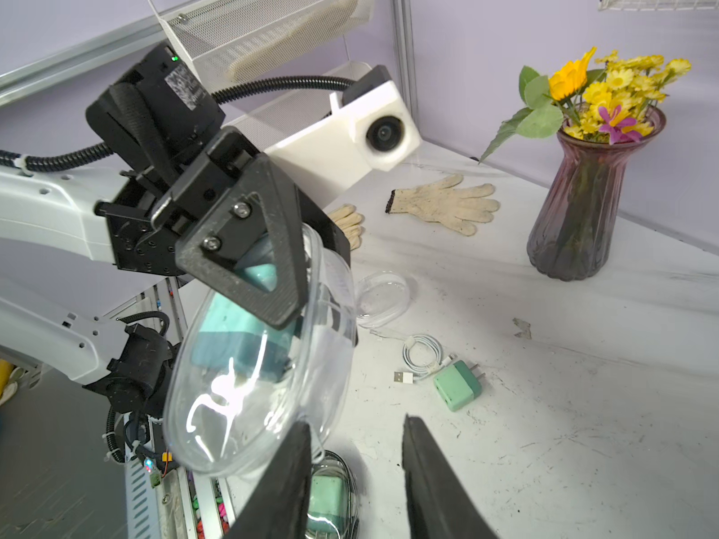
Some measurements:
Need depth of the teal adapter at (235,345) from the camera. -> In this image, the depth of the teal adapter at (235,345) is roughly 12.3 cm.
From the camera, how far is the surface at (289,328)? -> The distance between the lens and the surface at (289,328) is 11.9 cm.
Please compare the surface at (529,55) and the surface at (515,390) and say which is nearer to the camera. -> Between the surface at (529,55) and the surface at (515,390), the one that comes first in depth is the surface at (515,390).
